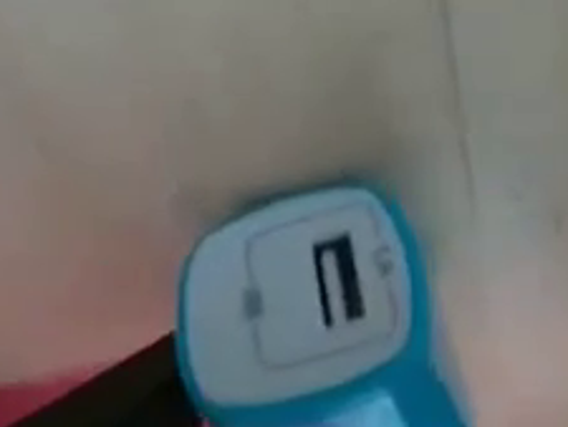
camera depth of the light-blue charger block at 314,352 = 8.5cm
the spot at 135,132 distance to camera = 9.9cm
which farther the spot at 112,97 vs the spot at 496,296 = The spot at 496,296
camera range to the spot at 51,180 = 10.6cm
the spot at 309,342 camera distance = 8.6cm
depth to the spot at 210,251 = 9.6cm
